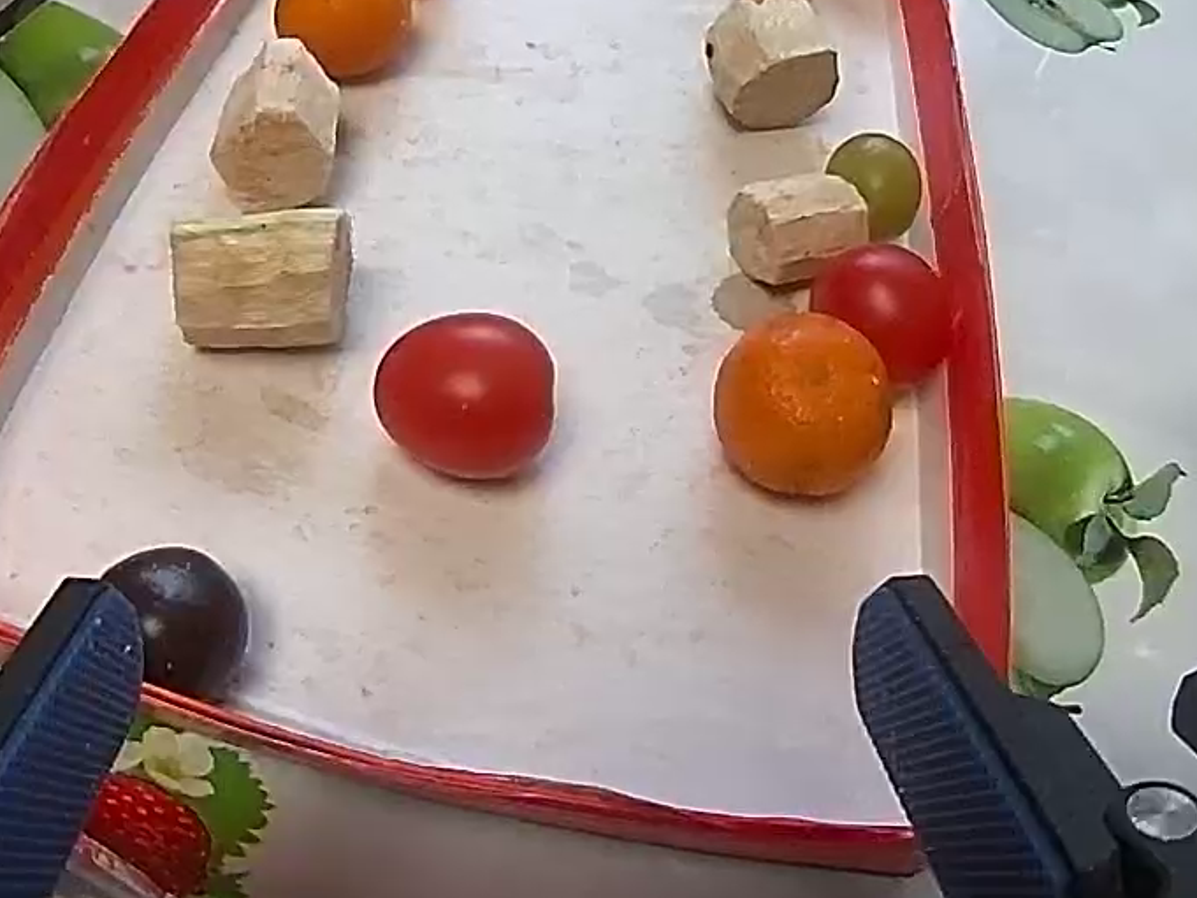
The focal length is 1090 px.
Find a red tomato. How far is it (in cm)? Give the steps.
Pixel: (466, 392)
Endpoints: (371, 398), (556, 398)
Size in the image = 556 - 371 = 185 px
Real size ≈ 3.4 cm
Distance from the camera = focal length × real size / size in the image = 1090 × 3.4 / 185 = 20.0 cm
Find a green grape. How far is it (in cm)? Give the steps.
Pixel: (876, 181)
Endpoints: (853, 136), (911, 228)
Size in the image = √((911 - 853)² + (228 - 136)²) = 109 px
Real size ≈ 2.7 cm
Distance from the camera = focal length × real size / size in the image = 1090 × 2.7 / 109 = 27.0 cm
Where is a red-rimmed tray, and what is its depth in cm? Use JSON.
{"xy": [955, 134], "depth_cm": 26.0}
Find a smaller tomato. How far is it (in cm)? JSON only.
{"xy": [885, 310], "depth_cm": 21.9}
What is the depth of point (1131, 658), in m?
0.194
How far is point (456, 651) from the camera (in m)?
0.190
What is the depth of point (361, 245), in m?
0.250
